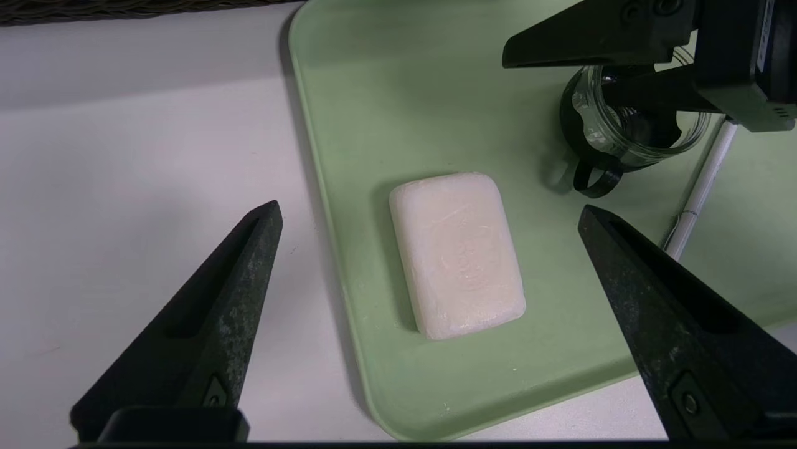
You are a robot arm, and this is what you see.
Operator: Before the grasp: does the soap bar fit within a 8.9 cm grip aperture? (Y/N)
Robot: Y.
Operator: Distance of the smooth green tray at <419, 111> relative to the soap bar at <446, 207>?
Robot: Roughly 7 cm.
